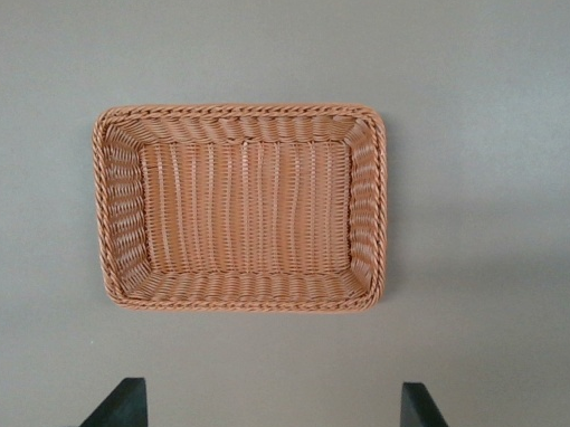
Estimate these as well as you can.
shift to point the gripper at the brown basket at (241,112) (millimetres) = 60 left and 182 up
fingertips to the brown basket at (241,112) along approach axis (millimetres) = 353
